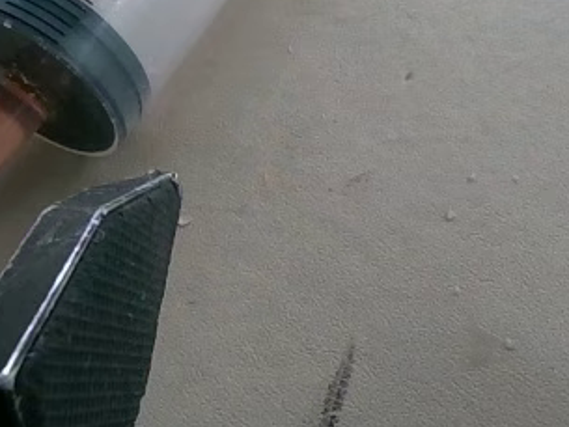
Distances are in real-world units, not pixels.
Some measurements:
| pixel 172,228 distance from pixel 342,234 | 4.5 cm |
| pixel 172,228 camera distance | 10.2 cm |
| line length pixel 383,295 to pixel 459,396 | 2.2 cm |
| 3D dist pixel 258,317 to pixel 280,220 | 2.0 cm |
